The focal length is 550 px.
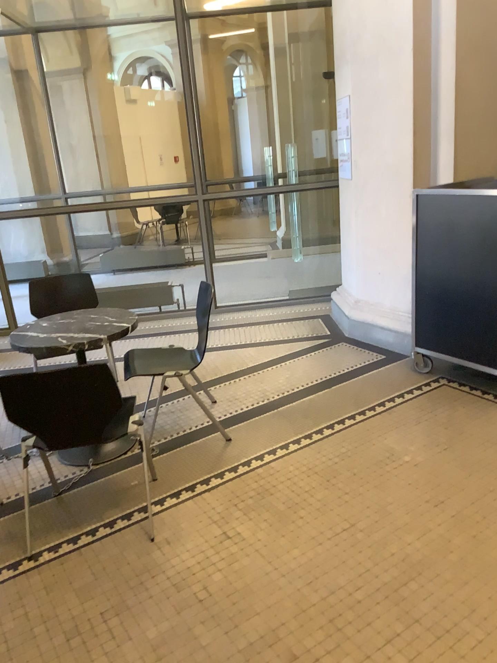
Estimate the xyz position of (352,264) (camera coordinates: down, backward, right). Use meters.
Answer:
(-0.48, -4.41, 0.84)

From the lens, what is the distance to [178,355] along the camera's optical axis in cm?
360

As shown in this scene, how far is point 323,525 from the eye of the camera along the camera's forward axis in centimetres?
229

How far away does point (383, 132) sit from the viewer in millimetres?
3818

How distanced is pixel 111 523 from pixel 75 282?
197cm

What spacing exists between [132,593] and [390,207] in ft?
9.93

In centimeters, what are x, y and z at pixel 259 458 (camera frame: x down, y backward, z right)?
(69, -284, 6)

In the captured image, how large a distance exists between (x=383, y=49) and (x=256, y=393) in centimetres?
241

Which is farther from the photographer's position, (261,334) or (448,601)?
(261,334)

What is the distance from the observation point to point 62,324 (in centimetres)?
298

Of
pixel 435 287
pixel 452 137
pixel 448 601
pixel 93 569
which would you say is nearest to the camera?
pixel 448 601

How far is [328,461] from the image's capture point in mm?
2752

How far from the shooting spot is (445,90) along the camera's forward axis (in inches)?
141

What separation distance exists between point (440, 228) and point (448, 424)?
114 cm

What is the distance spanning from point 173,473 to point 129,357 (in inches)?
37.8

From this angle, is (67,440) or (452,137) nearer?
(67,440)

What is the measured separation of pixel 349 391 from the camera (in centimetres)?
349

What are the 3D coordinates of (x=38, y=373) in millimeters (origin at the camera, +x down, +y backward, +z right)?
(182, -2053, -778)

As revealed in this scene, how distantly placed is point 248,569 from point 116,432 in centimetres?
77

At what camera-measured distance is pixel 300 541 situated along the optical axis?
7.24 feet

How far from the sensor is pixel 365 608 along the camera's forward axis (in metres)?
1.86

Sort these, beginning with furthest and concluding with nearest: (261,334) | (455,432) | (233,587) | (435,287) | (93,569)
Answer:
(261,334) → (435,287) → (455,432) → (93,569) → (233,587)

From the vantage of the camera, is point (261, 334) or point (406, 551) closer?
point (406, 551)
